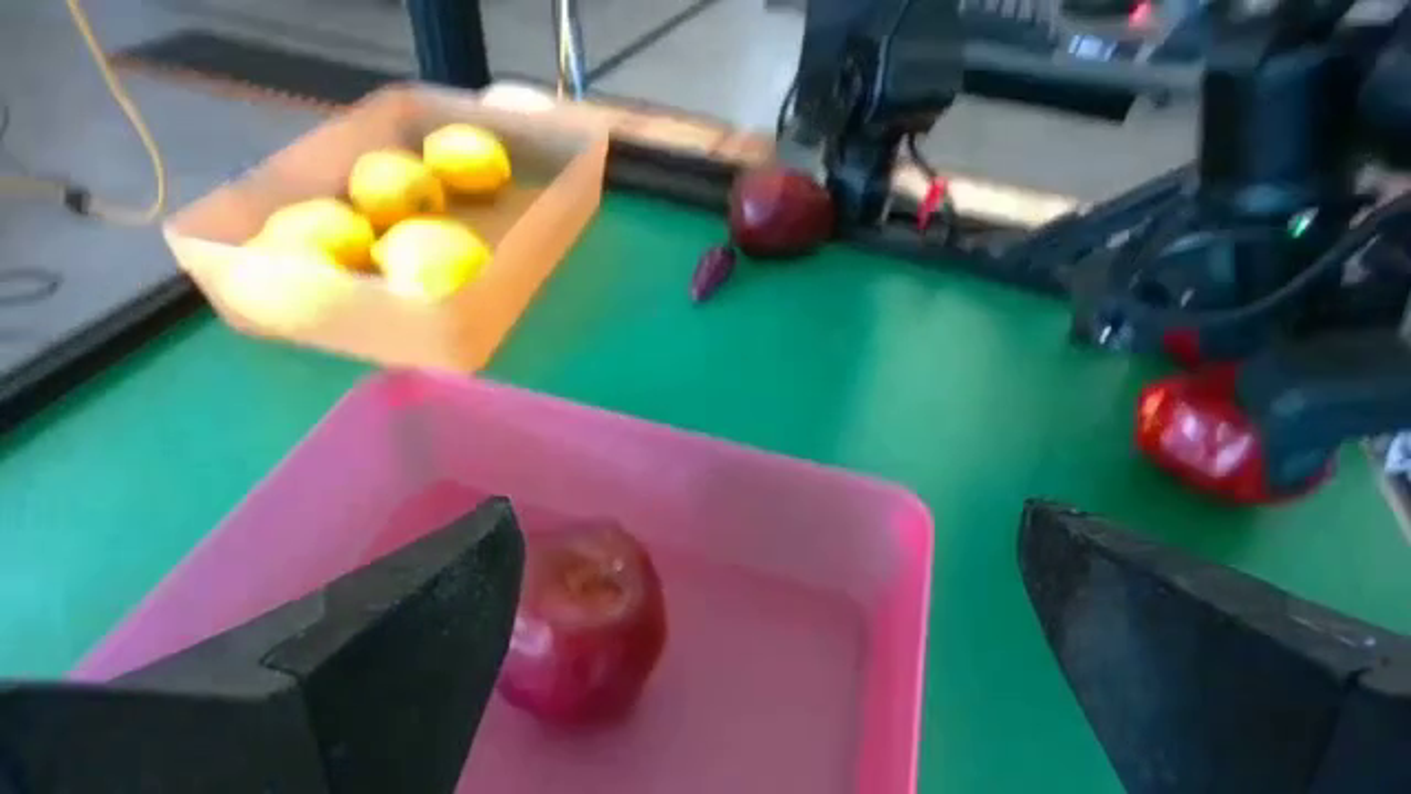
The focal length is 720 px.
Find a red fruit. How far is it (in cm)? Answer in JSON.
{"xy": [589, 620], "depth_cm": 23.4}
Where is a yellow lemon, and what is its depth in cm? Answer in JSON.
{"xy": [464, 151], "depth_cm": 54.6}
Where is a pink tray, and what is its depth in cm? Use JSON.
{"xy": [777, 713], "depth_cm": 28.9}
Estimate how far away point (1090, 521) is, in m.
0.10
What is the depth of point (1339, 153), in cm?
27.6
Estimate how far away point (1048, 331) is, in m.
0.52
